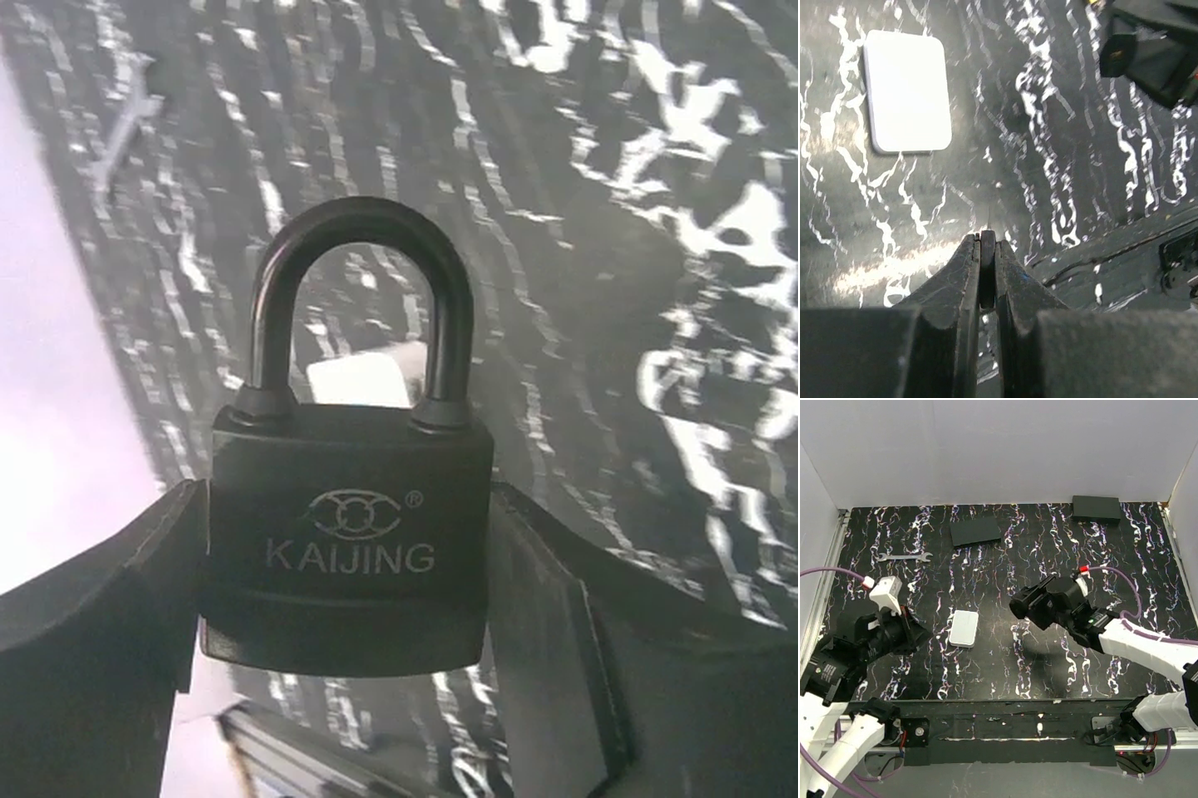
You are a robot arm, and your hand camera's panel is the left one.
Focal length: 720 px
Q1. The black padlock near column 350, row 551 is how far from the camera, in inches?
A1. Around 5.2 inches

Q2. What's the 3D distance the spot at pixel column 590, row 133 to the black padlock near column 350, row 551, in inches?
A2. Around 6.2 inches

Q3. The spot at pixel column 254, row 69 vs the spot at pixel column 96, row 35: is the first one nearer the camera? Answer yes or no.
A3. Yes

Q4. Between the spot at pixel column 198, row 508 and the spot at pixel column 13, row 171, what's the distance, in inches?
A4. Around 29.0 inches

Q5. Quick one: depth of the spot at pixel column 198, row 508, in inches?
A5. Around 5.0 inches

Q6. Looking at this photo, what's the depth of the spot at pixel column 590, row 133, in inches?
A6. Around 8.8 inches

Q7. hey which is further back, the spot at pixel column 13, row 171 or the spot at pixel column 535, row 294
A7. The spot at pixel column 13, row 171

